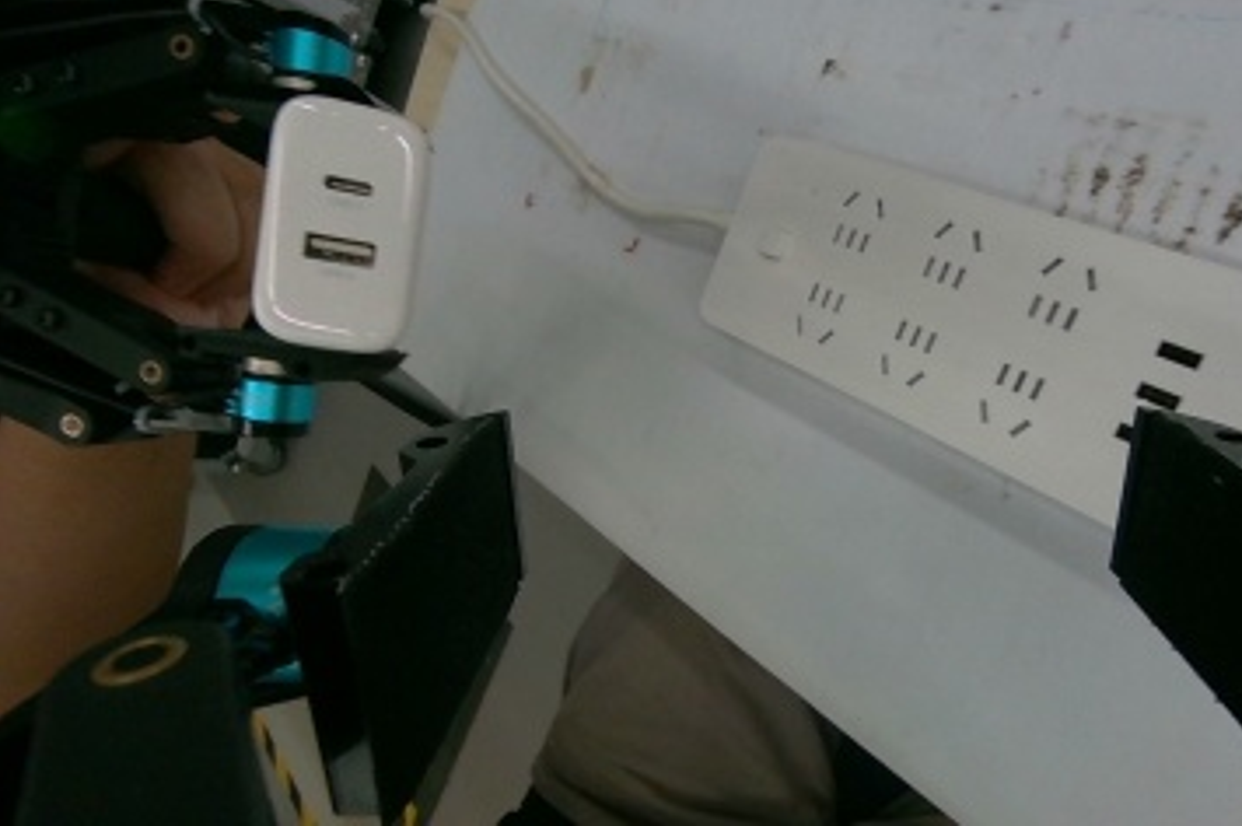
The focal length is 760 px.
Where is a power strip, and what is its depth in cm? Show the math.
Location: (1012, 355)
Edges: (968, 457), (1041, 216)
Span in pixels = √((1041 − 968)² + (457 − 216)²) = 252 px
Physical span ≈ 8.6 cm
Distance = focal length × physical span / span in pixels = 760 × 8.6 / 252 = 25.9 cm
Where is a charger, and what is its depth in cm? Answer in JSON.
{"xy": [337, 225], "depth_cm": 14.5}
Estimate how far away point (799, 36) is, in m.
0.356
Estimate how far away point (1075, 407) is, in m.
0.247
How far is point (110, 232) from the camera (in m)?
0.210
